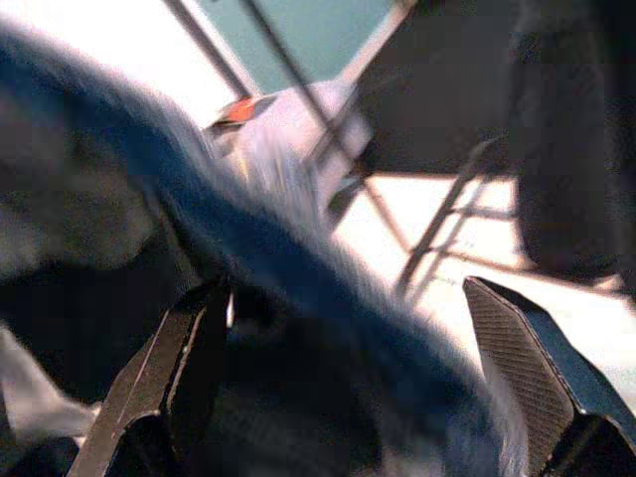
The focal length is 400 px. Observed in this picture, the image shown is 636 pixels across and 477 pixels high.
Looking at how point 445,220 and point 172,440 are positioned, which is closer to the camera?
point 172,440

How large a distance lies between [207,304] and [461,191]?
86.8 centimetres

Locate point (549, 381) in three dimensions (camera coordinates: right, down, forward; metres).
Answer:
(0.043, 0.027, 0.074)

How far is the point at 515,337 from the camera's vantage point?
0.088 meters

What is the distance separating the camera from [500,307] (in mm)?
96

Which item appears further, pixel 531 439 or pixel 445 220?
pixel 445 220

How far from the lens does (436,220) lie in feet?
2.856

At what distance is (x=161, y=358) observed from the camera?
77 mm

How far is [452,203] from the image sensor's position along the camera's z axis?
0.879 meters

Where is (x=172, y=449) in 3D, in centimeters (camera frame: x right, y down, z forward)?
(-2.5, 3.7, 6.9)

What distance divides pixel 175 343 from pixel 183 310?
0.012m

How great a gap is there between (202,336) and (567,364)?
0.070 m

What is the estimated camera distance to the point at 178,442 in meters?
0.070

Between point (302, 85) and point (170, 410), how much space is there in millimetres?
588

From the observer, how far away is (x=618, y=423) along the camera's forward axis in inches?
2.55

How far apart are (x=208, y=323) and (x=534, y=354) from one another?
0.067m

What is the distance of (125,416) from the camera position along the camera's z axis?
0.068m

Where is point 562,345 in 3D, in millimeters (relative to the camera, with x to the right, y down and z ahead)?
(48, 21, 78)

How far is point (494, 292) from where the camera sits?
0.100 m
